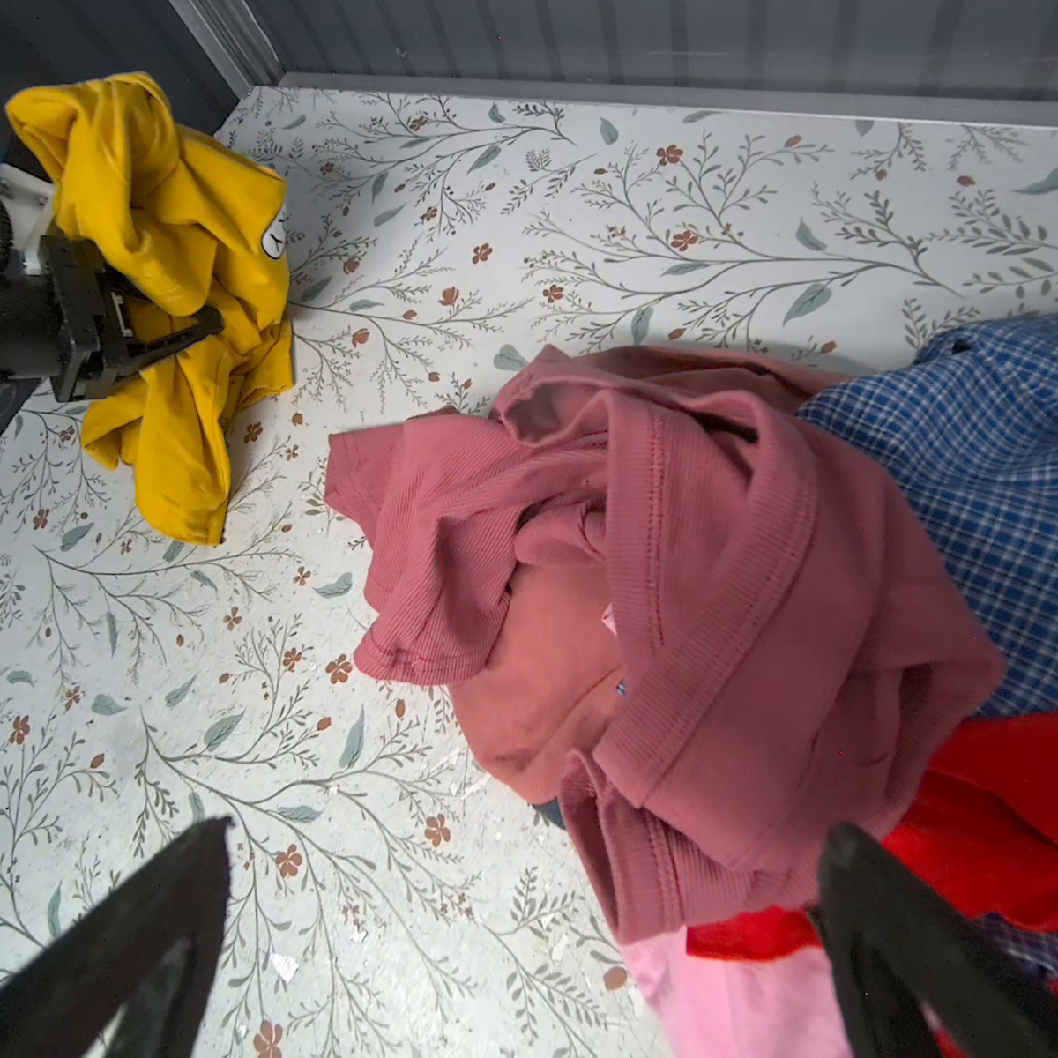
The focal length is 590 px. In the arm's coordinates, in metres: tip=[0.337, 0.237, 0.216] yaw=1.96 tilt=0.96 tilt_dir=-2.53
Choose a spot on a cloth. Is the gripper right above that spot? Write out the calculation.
Cloth: at (176, 207)
Spot straight below the gripper: (624, 840)
Error right in the picture ≈ -0.239 m
Error up in the picture ≈ 0.321 m
Picture right, in the arm's axes = (cos(yaw), sin(yaw)) = (cos(1.96), sin(1.96)) = (-0.379, 0.925)
Picture up, in the arm's axes = (-sin(yaw), cos(yaw)) = (-0.925, -0.379)
Move = error right · picture right + error up · picture up = -0.239 · (-0.379, 0.925) + 0.321 · (-0.925, -0.379) = (-0.206, -0.343) m
Target = tip + move = (0.337, 0.237) + (-0.206, -0.343) = (0.131, -0.106) m
Distance to move = √((-0.206)² + (-0.343)²) = 0.400 m
Lined up (within 0.02 m)? 0.400 ≥ 0.02, so no
